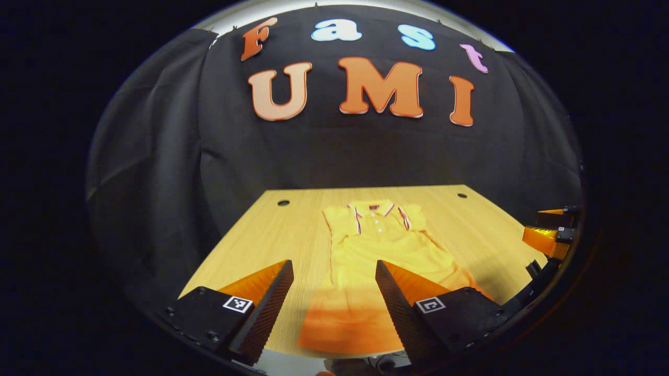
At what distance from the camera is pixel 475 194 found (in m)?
0.635

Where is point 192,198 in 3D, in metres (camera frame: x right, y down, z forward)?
(-0.643, 0.036, 0.553)

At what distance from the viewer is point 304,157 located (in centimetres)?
74.8

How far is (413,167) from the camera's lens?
75.4 cm

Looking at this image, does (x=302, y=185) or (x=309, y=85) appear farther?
(x=302, y=185)

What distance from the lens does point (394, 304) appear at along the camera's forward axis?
0.082 meters

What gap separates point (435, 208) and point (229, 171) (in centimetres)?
93.2

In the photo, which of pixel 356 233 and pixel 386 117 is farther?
pixel 386 117

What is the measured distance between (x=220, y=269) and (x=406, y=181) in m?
0.866

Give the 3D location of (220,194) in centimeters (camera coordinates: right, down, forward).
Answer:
(-57.3, 1.9, 70.5)

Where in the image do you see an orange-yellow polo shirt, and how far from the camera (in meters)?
(373, 250), 0.384 meters

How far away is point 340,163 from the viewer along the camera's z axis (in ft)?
2.504

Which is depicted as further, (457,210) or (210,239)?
(210,239)

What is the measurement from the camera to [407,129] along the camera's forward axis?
0.662 meters

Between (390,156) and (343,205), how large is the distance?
13.81 inches

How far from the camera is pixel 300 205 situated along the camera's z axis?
2.162 ft

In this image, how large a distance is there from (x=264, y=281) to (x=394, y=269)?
0.341 ft

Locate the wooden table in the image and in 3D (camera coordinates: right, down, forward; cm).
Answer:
(261, 240), at (-21.4, 16.6, 44.1)

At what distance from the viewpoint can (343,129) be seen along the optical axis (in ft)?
2.248
